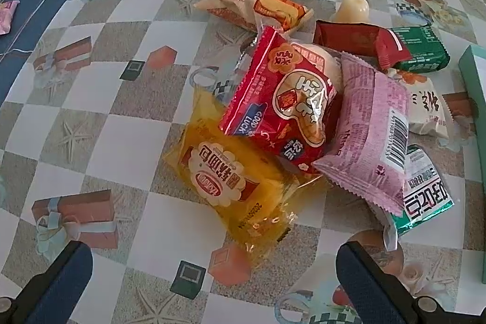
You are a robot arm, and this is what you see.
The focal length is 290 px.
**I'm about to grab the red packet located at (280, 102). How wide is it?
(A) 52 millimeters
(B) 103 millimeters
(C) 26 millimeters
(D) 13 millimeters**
(A) 52 millimeters

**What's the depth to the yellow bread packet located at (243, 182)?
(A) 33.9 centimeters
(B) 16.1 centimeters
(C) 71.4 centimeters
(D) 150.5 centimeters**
(B) 16.1 centimeters

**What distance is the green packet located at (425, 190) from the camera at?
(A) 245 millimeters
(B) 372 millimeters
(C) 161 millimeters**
(C) 161 millimeters

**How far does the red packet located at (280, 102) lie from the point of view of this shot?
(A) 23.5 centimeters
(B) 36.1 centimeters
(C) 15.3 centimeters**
(C) 15.3 centimeters

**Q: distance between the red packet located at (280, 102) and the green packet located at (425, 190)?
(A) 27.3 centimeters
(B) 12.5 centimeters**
(B) 12.5 centimeters

